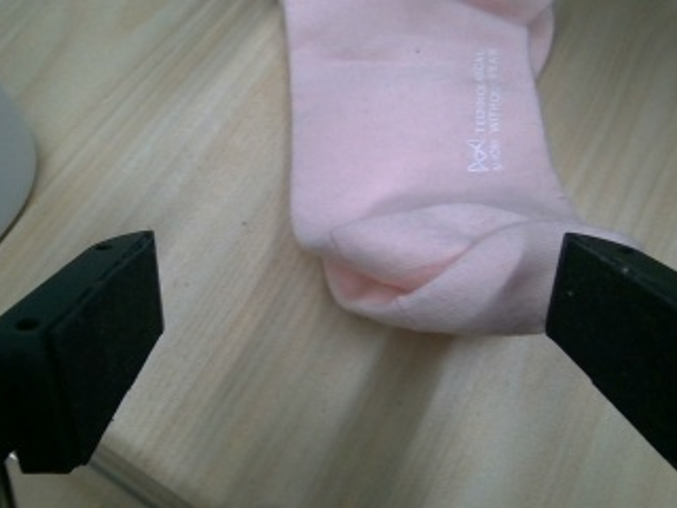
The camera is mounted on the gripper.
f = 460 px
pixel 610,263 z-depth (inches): 3.1
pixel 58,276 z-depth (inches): 2.9
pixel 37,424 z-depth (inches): 2.4
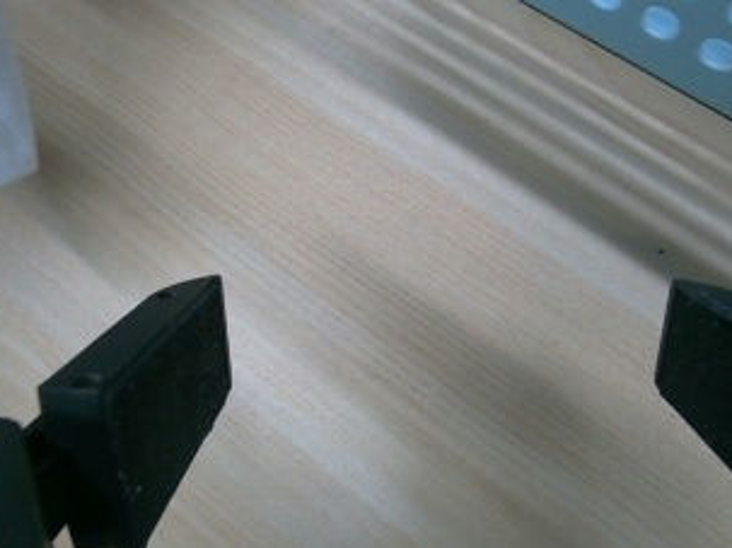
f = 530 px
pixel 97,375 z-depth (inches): 2.5
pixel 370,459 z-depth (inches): 5.5
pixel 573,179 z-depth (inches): 5.5
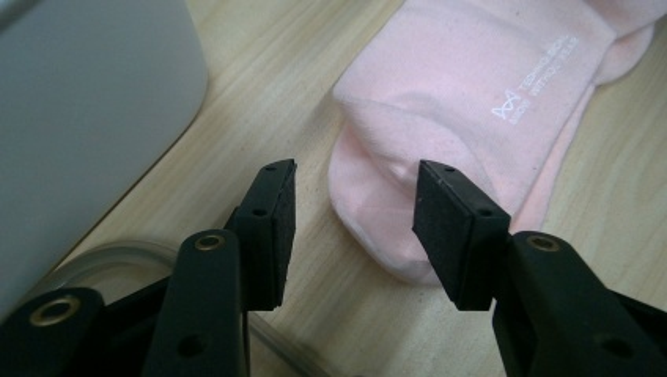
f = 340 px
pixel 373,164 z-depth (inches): 4.5
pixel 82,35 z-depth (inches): 2.8
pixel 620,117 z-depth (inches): 5.6
